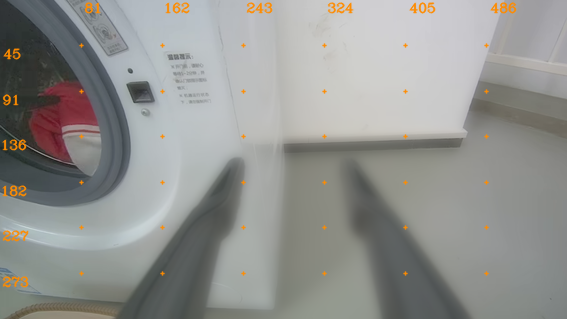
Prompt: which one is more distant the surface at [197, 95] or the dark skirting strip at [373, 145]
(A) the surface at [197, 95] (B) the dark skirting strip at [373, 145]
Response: B

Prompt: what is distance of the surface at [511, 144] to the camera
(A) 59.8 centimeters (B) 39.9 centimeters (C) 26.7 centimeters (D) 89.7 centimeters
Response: D

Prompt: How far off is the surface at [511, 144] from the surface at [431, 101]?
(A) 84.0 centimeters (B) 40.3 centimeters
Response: B

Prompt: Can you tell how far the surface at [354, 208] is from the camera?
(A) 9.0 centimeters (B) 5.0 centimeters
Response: A

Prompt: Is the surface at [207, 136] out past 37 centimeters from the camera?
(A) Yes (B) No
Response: B

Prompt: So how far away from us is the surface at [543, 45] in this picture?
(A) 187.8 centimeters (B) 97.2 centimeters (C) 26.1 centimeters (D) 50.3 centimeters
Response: B

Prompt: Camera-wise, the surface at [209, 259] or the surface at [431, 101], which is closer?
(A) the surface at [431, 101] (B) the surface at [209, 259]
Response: B

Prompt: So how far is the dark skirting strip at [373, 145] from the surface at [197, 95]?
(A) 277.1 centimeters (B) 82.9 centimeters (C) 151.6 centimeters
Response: B

